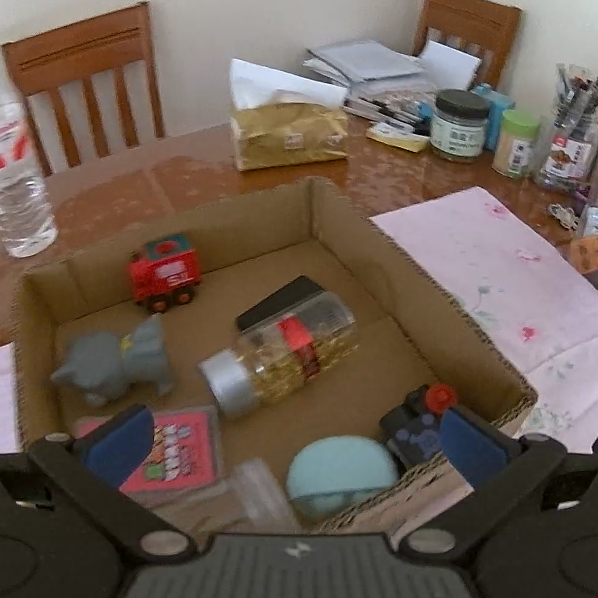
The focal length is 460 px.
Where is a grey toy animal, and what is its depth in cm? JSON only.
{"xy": [115, 365], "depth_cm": 25.4}
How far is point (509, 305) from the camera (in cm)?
35.2
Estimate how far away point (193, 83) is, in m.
1.145
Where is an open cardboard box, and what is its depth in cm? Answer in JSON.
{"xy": [346, 216], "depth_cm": 33.5}
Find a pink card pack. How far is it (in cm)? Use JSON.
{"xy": [176, 454], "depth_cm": 23.7}
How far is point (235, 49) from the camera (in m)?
1.136
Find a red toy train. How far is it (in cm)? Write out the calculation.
Pixel: (166, 274)
Edges: (130, 285), (198, 264)
Apparent size = √((198 − 130)² + (285 − 264)²) = 71 px
True size ≈ 5.1 cm
Distance from the camera = focal length × true size ÷ apparent size = 460 × 5.1 ÷ 71 = 33.0 cm
